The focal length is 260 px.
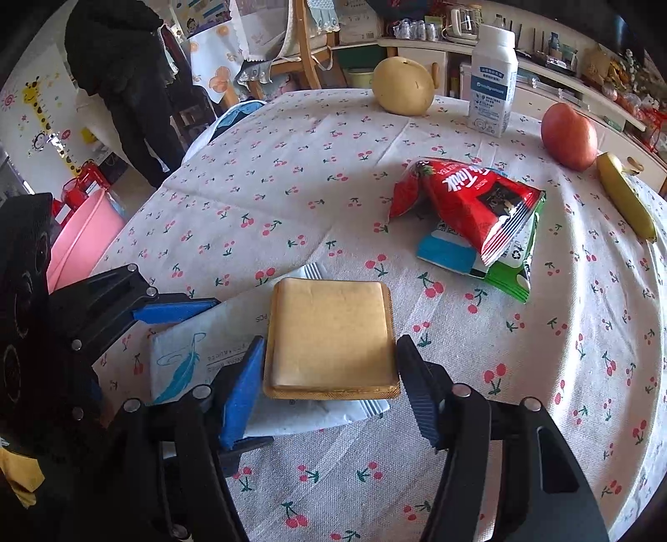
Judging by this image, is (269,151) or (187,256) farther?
(269,151)

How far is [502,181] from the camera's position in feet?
0.455

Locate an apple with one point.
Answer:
(570, 135)

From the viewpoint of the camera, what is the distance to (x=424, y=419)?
74mm

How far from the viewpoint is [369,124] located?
0.268 metres

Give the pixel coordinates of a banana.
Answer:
[625,195]

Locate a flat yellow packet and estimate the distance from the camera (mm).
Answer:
(330, 337), 112 mm

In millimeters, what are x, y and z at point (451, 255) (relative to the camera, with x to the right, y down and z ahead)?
(69, -12, 142)

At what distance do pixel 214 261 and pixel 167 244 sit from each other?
0.269ft

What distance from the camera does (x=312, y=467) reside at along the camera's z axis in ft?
0.336

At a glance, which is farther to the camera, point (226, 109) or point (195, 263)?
point (226, 109)

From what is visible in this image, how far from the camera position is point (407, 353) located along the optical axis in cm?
10.0

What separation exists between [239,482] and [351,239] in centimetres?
17.1

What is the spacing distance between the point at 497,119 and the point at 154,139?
129.8 centimetres

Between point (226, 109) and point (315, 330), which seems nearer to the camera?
point (315, 330)

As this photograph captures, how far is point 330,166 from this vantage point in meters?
0.228

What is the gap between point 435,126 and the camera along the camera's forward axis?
0.803ft

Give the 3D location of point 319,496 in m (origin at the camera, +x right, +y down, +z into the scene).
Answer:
(-0.008, 0.110, 0.093)

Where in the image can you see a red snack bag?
(462,200)

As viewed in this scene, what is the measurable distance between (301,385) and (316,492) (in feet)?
0.206

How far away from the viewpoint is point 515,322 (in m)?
0.120
